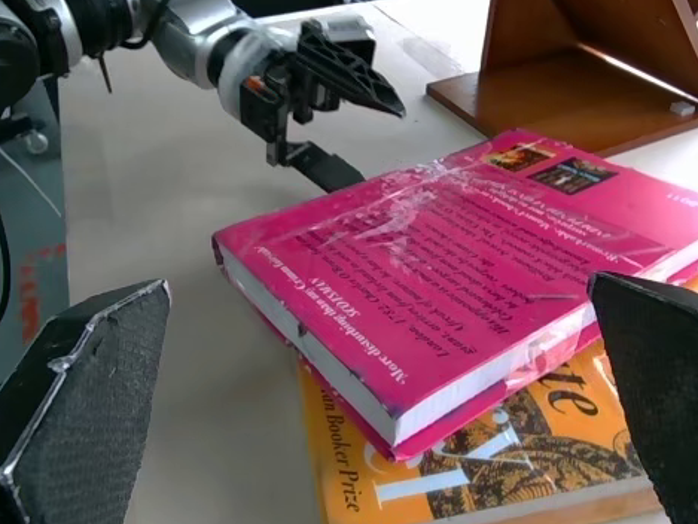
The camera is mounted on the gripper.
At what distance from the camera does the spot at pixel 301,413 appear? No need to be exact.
Roughly 28cm.
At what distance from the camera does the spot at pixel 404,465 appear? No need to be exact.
Roughly 23cm.
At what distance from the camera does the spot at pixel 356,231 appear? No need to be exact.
Roughly 29cm.
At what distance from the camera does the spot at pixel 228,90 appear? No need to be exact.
Roughly 36cm.
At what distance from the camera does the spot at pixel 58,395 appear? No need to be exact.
Roughly 7cm.
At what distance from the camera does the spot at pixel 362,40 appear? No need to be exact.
Roughly 37cm.
